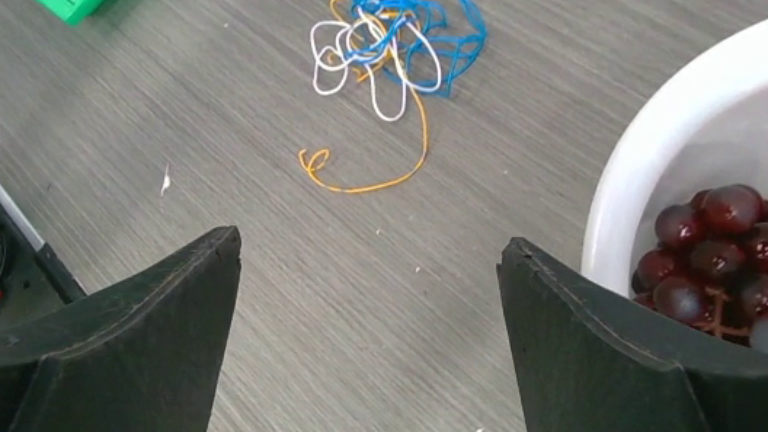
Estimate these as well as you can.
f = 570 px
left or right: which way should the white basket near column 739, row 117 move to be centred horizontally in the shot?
Left.
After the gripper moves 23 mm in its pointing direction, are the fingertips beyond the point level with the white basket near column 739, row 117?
No.
